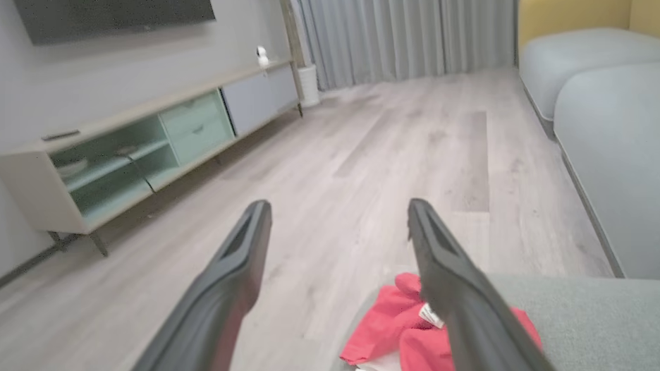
<question>Where along the depth axis is point <228, 319>, counting from the camera (meters)? Reply in plain English.</question>
<answer>0.07 m from the camera.</answer>
<question>Where along the depth axis is point <472, 290>, counting from the camera (meters)? Reply in plain English.</question>
<answer>0.07 m from the camera.</answer>
<question>Where along the depth axis is point <159, 98>, counting from the camera (meters)? Reply in plain English.</question>
<answer>2.12 m from the camera.</answer>
<question>Where along the depth axis is point <326, 279>, counting from the camera (meters)? Reply in plain English.</question>
<answer>1.07 m from the camera.</answer>
<question>Where along the depth axis is point <622, 44>, counting from the camera (meters)? Reply in plain English.</question>
<answer>1.46 m from the camera.</answer>
<question>Where along the depth axis is point <343, 202>, counting from the camera (meters)? Reply in plain English.</question>
<answer>1.49 m from the camera.</answer>
<question>depth from camera for point <61, 35>
I need it in meters. Reply in plain English.</question>
<answer>Roughly 1.55 m.</answer>
